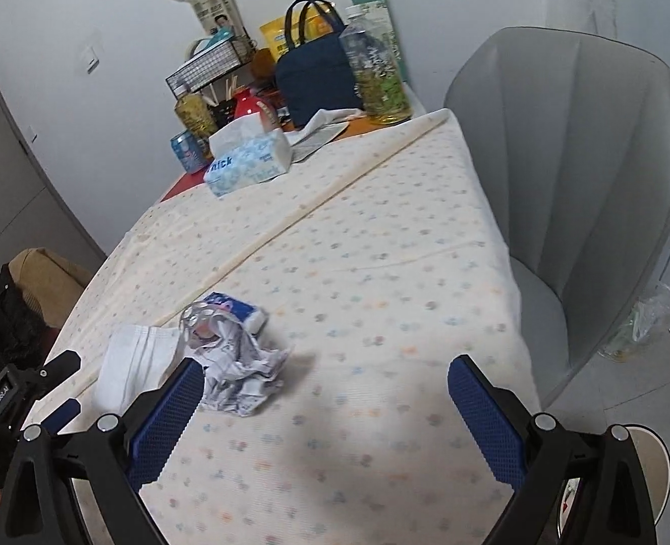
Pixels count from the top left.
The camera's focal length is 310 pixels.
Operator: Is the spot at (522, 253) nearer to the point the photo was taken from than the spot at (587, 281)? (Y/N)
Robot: N
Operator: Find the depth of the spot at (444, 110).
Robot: 42.1 centimetres.
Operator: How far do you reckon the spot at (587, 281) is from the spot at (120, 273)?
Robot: The distance is about 75.0 centimetres.
